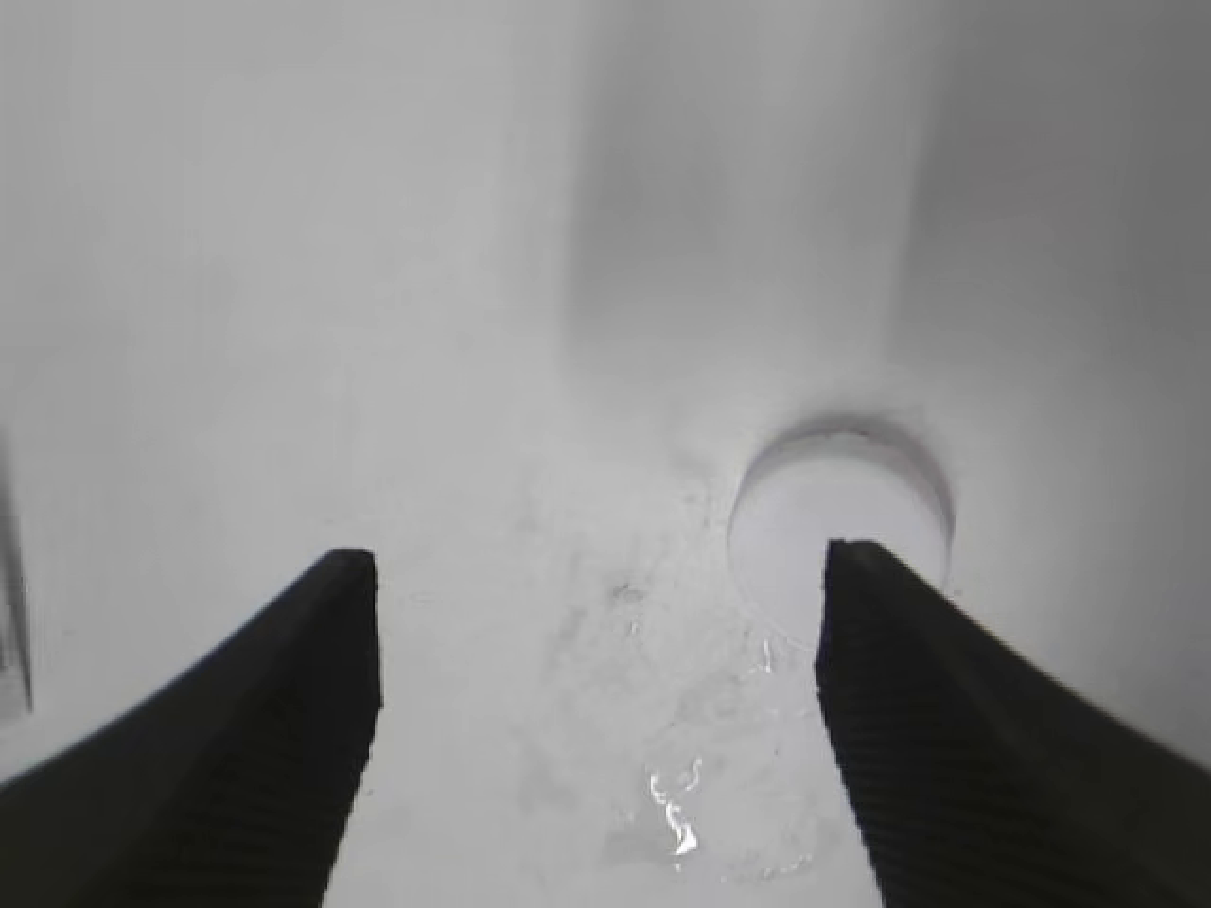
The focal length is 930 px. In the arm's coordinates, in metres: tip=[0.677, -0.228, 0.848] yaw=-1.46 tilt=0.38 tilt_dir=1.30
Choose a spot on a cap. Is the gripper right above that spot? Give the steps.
Cap: pixel (841, 511)
Going straight down, the gripper lands at: (712, 456)
Offset right in the picture: about 0.025 m
Offset up in the picture: about -0.008 m
Picture right, in the arm's axes = (cos(yaw), sin(yaw)) = (cos(-1.46), sin(-1.46)) = (0.111, -0.994)
Picture up, in the arm's axes = (-sin(yaw), cos(yaw)) = (0.994, 0.111)
Move = offset right * picture right + offset up * picture up = 0.025 * (0.111, -0.994) + (-0.008) * (0.994, 0.111) = (-0.005, -0.026) m
New position = tip + move = (0.677, -0.228) + (-0.005, -0.026) = (0.672, -0.254) m
Distance to move = sqrt((-0.005)^2 + (-0.026)^2) = 0.026 m
Lined up (within 0.02 m)? 0.026 >= 0.02, so no
